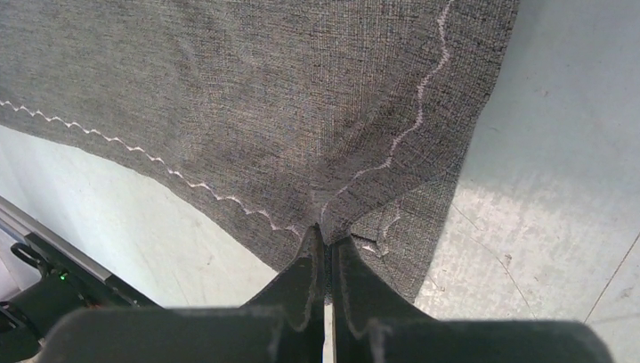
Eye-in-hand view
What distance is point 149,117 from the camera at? 0.237 metres
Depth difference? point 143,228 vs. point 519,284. 0.167 metres
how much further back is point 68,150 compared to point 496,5 0.214 metres
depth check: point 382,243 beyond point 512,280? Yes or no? Yes
